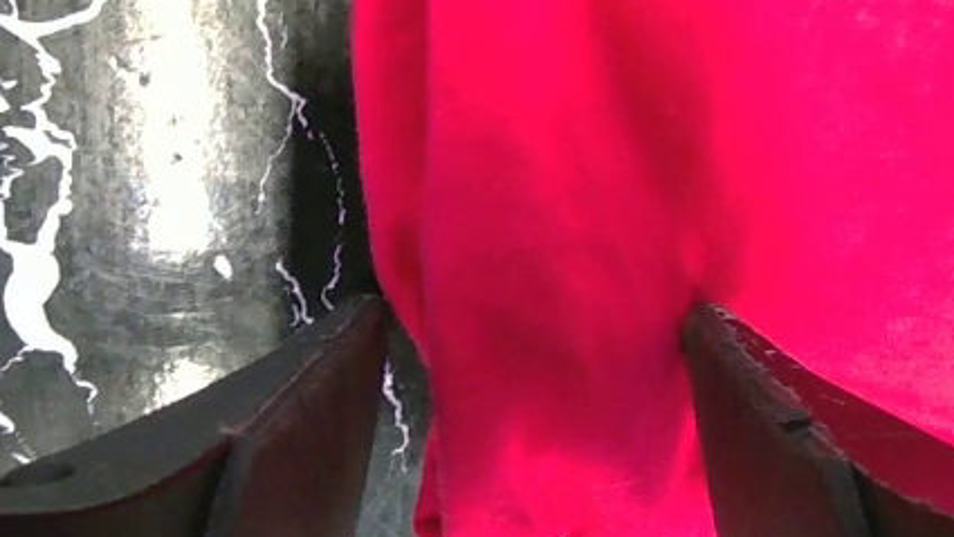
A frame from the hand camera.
the red cloth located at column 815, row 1 left-right offset from the fingertips:
44 mm right.
